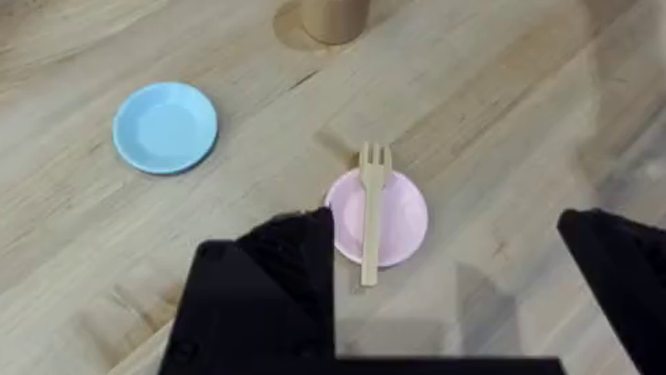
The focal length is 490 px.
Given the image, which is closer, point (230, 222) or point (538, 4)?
point (230, 222)

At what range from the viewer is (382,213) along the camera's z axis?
15.04 inches

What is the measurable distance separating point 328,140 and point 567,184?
199mm

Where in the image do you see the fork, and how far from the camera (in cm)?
(371, 212), 37.4 cm

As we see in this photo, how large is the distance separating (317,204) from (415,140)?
99 millimetres

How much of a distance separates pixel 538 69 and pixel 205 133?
29.6cm

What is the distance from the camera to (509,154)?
411 millimetres

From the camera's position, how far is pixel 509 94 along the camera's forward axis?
43.1cm

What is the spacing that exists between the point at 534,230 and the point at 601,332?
0.086 m

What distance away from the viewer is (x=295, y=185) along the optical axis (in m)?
0.389

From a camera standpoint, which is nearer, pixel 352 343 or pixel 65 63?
pixel 352 343

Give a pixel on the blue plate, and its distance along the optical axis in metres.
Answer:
(166, 128), 0.393 metres

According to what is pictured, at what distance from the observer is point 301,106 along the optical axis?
413mm

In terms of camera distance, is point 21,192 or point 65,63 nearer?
point 21,192

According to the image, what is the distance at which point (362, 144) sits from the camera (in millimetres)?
405

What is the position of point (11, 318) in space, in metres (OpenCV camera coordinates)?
(-0.220, 0.090, 0.341)

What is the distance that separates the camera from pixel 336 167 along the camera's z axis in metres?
0.396

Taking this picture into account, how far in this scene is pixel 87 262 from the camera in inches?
14.06

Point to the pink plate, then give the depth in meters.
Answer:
(397, 219), 0.378 meters

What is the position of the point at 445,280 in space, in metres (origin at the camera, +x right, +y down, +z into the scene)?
(0.084, 0.070, 0.370)
